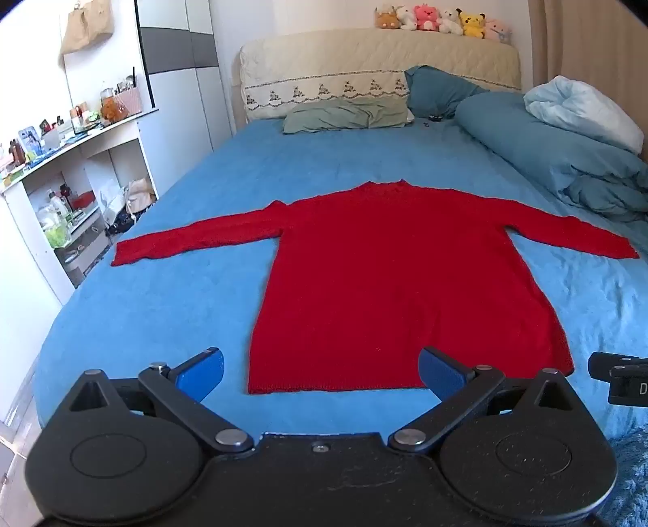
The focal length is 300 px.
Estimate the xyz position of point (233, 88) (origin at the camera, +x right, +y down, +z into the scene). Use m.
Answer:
(-0.584, -1.273, 1.654)

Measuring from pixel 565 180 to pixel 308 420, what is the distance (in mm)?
817

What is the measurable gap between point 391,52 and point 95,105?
1617 mm

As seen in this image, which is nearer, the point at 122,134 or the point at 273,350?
the point at 273,350

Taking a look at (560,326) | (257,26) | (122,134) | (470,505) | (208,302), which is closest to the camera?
(470,505)

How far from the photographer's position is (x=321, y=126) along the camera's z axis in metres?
1.31

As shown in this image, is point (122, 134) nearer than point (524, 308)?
No

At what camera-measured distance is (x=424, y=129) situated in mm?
1205

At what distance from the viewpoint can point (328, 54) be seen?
1.41 m

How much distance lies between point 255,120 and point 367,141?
2.897 feet

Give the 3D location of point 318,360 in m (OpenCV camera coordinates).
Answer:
(-0.001, 0.101, 0.349)

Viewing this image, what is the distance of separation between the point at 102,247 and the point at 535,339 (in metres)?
1.47

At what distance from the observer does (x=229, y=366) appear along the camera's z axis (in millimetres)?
359

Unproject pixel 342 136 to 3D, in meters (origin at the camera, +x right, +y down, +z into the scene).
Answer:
(0.101, -0.610, 1.189)

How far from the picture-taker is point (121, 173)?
43.26 inches

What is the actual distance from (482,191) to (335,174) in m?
0.42

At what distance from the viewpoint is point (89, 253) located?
988 millimetres

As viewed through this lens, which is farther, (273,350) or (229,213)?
(229,213)

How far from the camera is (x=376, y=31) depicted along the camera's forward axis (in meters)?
1.30

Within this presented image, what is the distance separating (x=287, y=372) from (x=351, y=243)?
282 millimetres

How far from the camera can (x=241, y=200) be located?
2.500 ft

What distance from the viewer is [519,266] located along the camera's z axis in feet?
1.43

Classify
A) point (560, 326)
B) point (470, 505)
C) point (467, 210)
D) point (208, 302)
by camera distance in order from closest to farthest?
point (470, 505)
point (560, 326)
point (208, 302)
point (467, 210)
